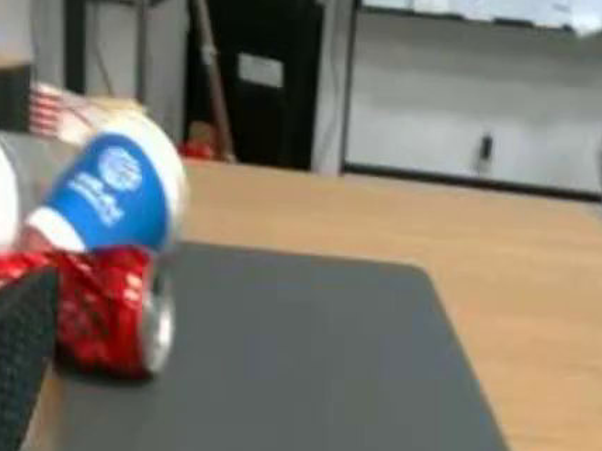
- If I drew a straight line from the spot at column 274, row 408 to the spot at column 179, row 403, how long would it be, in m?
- 0.050 m.
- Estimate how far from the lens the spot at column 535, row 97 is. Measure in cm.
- 286.7 cm.
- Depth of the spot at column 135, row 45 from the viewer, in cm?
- 178.6 cm.
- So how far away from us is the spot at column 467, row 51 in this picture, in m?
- 2.812 m.
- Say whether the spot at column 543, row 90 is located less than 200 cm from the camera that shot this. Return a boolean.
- False
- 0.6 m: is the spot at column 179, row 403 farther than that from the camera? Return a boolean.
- False
